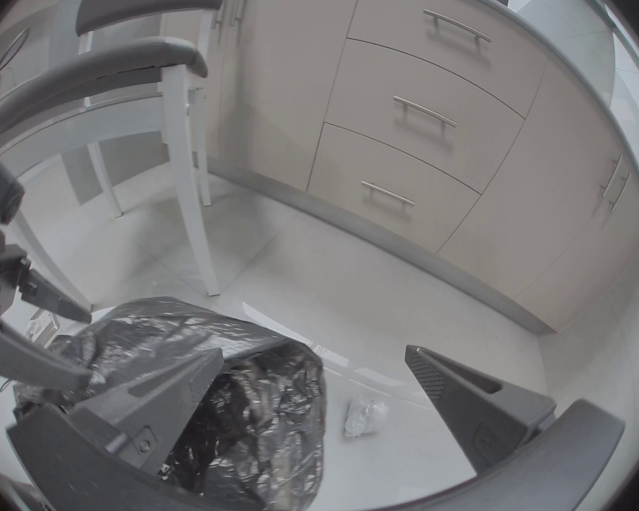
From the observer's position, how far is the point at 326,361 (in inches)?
14.66

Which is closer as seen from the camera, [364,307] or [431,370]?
[431,370]

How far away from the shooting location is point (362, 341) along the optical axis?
1.371ft

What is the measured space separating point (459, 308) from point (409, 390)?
1.223ft

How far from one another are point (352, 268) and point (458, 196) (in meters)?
0.35

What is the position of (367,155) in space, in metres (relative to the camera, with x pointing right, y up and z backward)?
(0.126, 0.258, -0.459)

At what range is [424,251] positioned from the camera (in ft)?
2.02

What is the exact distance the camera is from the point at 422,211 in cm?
49.0

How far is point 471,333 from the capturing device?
50.7 centimetres

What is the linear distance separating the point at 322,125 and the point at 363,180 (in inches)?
7.23

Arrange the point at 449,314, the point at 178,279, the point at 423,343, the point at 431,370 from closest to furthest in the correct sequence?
the point at 431,370
the point at 178,279
the point at 423,343
the point at 449,314

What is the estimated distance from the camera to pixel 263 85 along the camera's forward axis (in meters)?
0.42

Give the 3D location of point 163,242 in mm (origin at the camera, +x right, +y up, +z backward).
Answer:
(-443, 37, -449)

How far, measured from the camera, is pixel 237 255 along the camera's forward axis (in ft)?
1.63

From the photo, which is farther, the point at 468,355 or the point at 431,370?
the point at 468,355

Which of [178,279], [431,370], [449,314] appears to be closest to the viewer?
[431,370]

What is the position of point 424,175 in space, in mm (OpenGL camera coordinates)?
(266, 201, -432)

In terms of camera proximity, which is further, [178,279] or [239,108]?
[239,108]

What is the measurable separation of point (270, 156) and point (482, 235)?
67.7 centimetres

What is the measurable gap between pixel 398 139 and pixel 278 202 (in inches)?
18.67

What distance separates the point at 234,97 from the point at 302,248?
0.53 metres

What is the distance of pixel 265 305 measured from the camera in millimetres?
420

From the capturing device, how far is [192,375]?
0.176 feet
